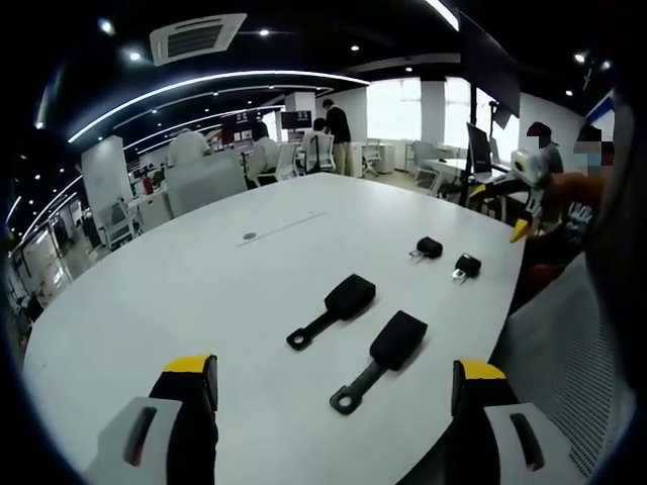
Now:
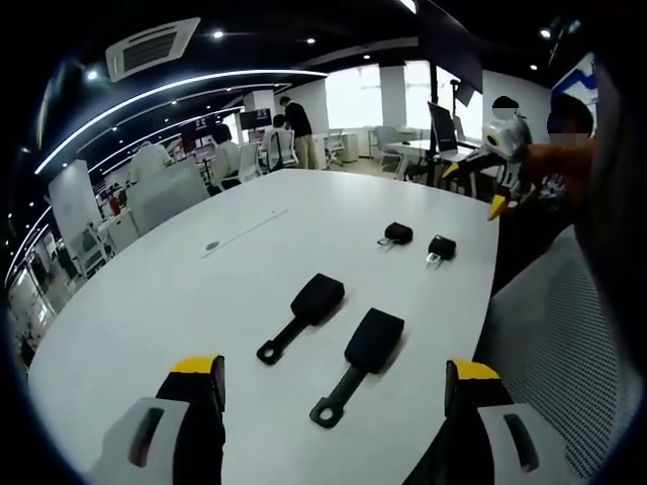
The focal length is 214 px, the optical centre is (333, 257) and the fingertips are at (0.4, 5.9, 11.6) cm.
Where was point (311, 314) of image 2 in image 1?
[343, 310]
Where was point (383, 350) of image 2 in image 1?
[405, 349]
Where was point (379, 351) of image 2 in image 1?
[401, 350]
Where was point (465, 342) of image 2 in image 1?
[480, 351]
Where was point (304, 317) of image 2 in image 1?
[336, 312]
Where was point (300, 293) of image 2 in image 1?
[334, 290]
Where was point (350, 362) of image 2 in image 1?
[373, 357]
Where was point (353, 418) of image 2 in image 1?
[370, 408]
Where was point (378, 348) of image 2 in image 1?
[400, 347]
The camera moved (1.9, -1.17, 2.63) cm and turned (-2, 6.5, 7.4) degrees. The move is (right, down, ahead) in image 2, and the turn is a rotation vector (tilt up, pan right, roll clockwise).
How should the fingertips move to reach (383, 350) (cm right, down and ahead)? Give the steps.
In image 1: (405, 349)
Lens distortion: too large to triangulate
Estimated depth ≈ 21.8 cm
Right of the camera ≈ 5.6 cm
Down from the camera ≈ 10.3 cm
Offset = (right, down, depth) - fingertips = (5.6, 10.3, 21.8) - (0.4, 5.9, 11.6) = (5.2, 4.4, 10.2) cm
Between the fingers? no
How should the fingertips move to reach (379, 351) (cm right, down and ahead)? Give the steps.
In image 1: (401, 350)
Lens distortion: small
Without the rotation = (401, 350) rotated by (2, -6.5, -7.4) degrees = (385, 331)
Shift in y = 331 - 351 = -20 px
Pixels from centre = 331 - 257 = 74 px
Depth = (focal length · move down - pixels from centre · move ahead) / shift = (214 · (-1.17) - 74 · 2.63) / (-20) = (-250.38 - 194.62) / (-20) = -445 / (-20) = 22.2 cm
Right of the camera ≈ 5.2 cm
Down from the camera ≈ 10.6 cm
Offset = (right, down, depth) - fingertips = (5.2, 10.6, 22.2) - (0.4, 5.9, 11.6) = (4.8, 4.7, 10.6) cm
Between the fingers? no
